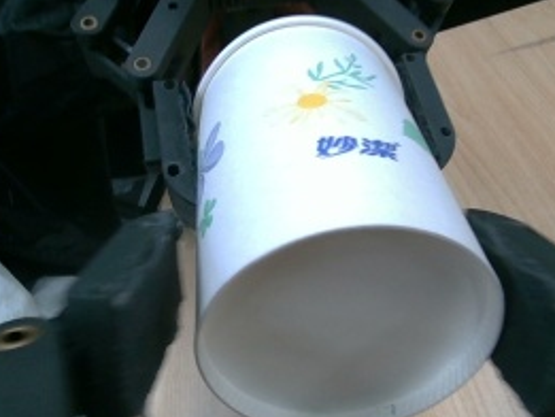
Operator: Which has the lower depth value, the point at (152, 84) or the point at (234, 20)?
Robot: point at (152, 84)
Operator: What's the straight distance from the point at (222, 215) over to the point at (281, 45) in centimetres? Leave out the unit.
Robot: 4.3
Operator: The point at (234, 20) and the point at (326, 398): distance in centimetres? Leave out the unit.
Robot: 13.4
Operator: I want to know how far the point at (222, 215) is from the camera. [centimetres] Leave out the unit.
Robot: 7.7
